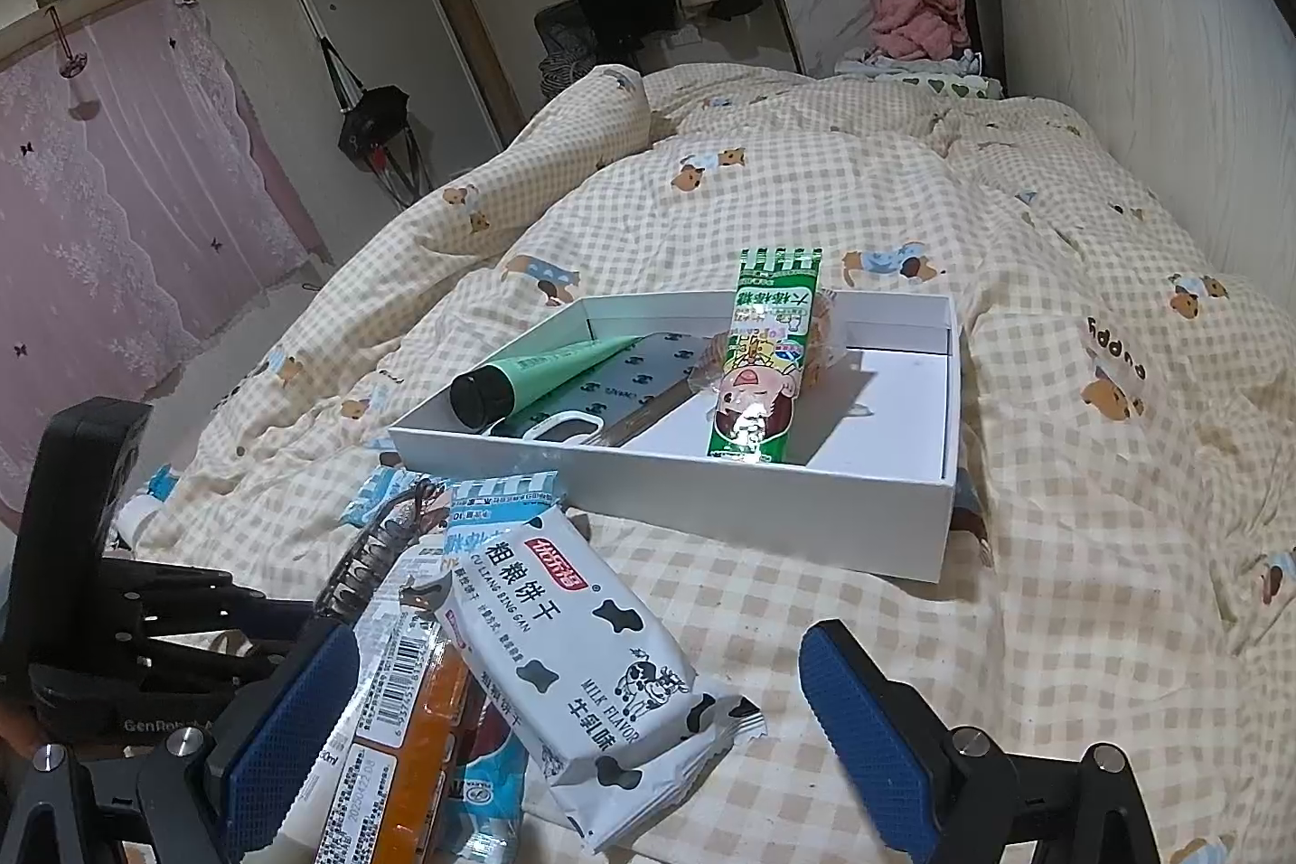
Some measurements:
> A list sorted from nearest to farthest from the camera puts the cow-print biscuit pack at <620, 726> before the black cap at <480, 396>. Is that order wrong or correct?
Correct
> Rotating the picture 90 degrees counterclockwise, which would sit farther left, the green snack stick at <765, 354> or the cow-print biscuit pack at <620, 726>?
The green snack stick
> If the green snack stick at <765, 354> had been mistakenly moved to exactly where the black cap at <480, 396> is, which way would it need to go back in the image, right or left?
Right
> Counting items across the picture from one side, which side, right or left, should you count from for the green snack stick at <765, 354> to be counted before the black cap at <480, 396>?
Right
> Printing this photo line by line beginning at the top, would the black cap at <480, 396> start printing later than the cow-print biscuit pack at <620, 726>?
No
